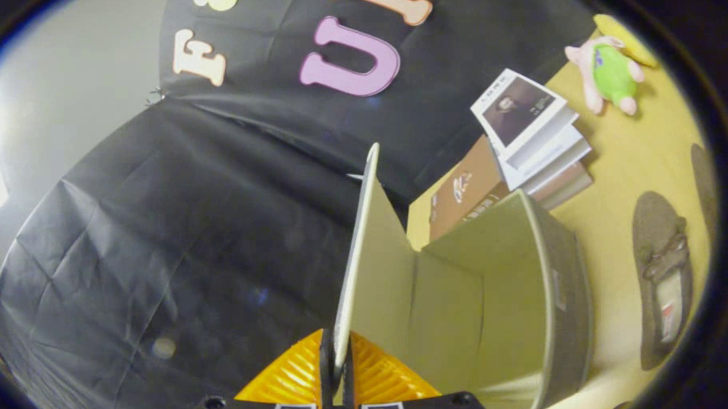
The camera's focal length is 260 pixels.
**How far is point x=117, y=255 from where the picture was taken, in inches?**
19.6 inches

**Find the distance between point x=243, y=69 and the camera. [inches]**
30.1 inches

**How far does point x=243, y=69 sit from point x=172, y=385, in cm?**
117.4 centimetres

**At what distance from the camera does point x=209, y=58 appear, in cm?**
71.7 centimetres

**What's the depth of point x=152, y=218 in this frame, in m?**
0.620 metres

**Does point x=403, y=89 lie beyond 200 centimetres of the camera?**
no

